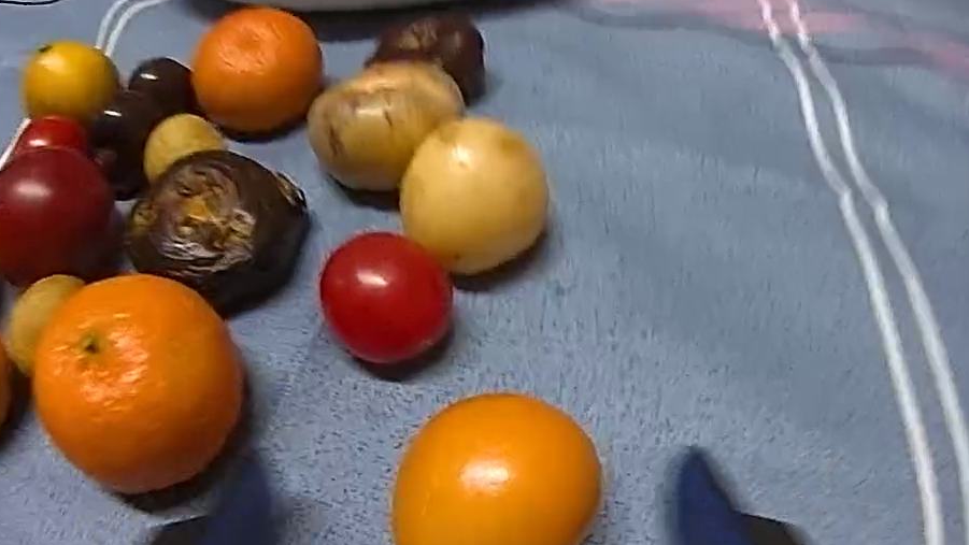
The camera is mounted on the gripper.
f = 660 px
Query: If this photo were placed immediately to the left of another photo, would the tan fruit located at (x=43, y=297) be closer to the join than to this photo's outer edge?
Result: no
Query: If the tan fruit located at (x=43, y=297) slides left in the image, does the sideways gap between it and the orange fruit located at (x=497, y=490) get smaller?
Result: no
